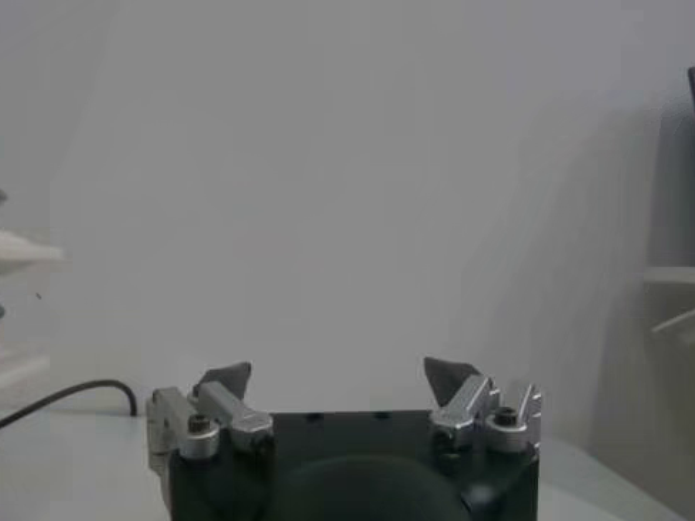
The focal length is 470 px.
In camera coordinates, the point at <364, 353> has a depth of 53 cm.
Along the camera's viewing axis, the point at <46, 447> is 42 cm out.
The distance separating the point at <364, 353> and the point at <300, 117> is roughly 27 cm.
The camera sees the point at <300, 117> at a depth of 53 cm.
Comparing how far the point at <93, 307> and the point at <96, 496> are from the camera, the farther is the point at <93, 307>.
